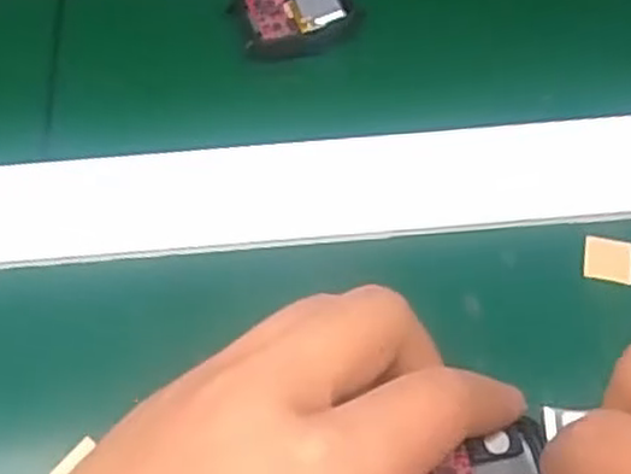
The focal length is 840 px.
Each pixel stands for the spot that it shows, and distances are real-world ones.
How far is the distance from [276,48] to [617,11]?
3.140 feet

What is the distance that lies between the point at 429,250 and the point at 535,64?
1020 millimetres

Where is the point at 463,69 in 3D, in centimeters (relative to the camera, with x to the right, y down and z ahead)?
(22.3, -25.3, 127.0)

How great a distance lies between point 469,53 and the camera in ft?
4.165

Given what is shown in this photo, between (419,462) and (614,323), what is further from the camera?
(614,323)

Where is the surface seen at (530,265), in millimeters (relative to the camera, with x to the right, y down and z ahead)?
(69, 9, 270)

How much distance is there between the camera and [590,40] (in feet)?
3.837

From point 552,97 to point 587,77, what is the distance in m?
0.056

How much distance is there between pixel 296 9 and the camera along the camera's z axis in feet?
1.072

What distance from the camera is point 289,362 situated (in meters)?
0.185

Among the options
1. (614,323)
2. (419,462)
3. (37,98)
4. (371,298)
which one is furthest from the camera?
(37,98)

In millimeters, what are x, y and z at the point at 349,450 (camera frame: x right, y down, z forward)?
(7, 43, 168)

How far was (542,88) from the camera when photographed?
3.980ft

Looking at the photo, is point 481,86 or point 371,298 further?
point 481,86

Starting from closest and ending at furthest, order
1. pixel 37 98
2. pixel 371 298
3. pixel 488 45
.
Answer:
pixel 371 298, pixel 37 98, pixel 488 45

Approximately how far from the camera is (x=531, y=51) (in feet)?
4.014

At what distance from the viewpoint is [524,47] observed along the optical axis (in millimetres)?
1229

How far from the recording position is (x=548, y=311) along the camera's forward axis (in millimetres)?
262

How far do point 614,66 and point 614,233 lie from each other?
3.132ft

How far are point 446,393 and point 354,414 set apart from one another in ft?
0.090

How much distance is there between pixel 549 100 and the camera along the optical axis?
1.209m

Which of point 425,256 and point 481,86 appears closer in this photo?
point 425,256

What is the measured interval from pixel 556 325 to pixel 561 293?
0.037 feet
